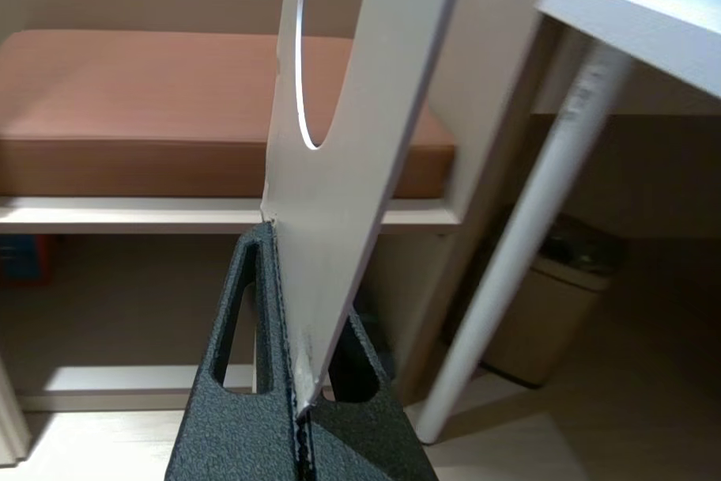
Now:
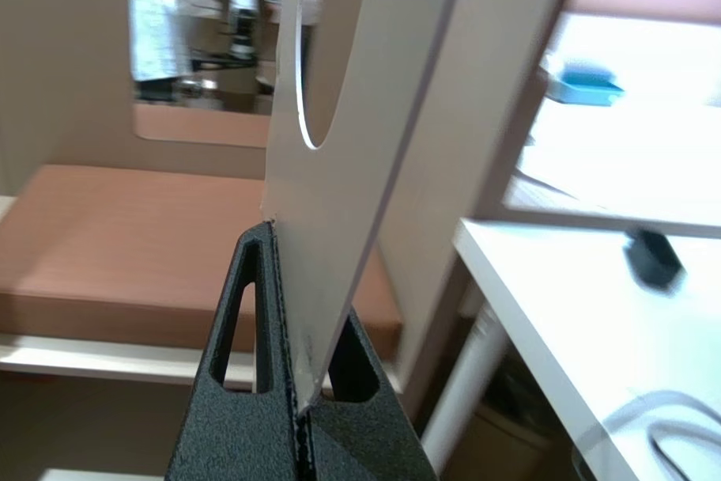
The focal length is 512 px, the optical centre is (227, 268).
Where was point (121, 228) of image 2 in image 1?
[119, 76]
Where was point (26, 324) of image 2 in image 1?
[21, 181]
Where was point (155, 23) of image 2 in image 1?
out of view
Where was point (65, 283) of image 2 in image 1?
[63, 125]
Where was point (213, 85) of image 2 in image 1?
out of view
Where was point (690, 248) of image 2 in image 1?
out of view
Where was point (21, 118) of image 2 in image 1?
out of view
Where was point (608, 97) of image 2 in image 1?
out of view
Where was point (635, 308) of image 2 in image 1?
out of view
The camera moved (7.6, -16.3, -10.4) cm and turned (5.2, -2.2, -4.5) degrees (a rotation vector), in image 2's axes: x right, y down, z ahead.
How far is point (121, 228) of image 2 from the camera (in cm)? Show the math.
Match in image 1: (119, 76)
Lens distortion: small
With the camera's turn undone = (119, 76) rotated by (-5.2, 2.2, 4.5) degrees = (155, 122)
Parallax in y = 122 - 228 = -106 px
Pixels from centre = 122 - 268 = -146 px
Depth = (focal length · move down - pixels from centre · move ahead) / parallax = (512 · (-16.3) - (-146) · (-10.4)) / (-106) = (-8345.6 - 1518.4) / (-106) = -9864 / (-106) = 93.1 cm
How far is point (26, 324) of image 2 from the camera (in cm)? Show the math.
Match in image 1: (21, 181)
Lens distortion: small
With the camera's turn undone = (21, 181) rotated by (-5.2, 2.2, 4.5) degrees = (51, 214)
Parallax in y = 214 - 324 = -110 px
Pixels from centre = 214 - 268 = -54 px
Depth = (focal length · move down - pixels from centre · move ahead) / parallax = (512 · (-16.3) - (-54) · (-10.4)) / (-110) = (-8345.6 - 561.6) / (-110) = -8907.2 / (-110) = 81.0 cm
